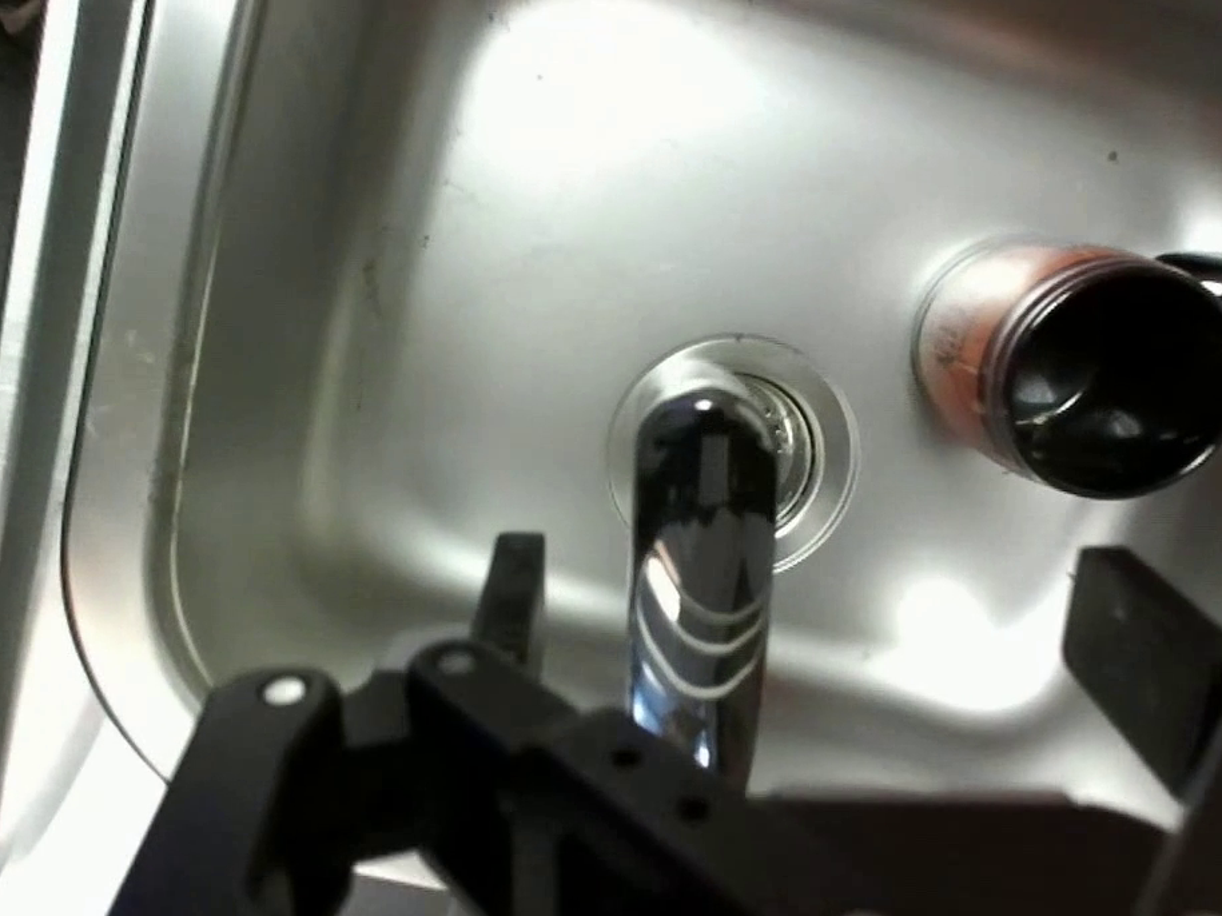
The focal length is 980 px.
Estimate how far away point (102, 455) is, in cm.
29.6
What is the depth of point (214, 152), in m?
0.280
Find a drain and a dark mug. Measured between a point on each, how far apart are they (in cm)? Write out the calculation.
Drain: pixel (800, 402), depth ≈ 45.9 cm
Dark mug: pixel (1079, 338), depth ≈ 42.2 cm
Difference across the image ≈ 11.5 cm
Depth difference = 45.9 − 42.2 = 3.7 cm
Total distance = √(difference across the image² + depth difference²) = √(11.5² + 3.7²) = 12.1 cm
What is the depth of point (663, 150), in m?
0.425
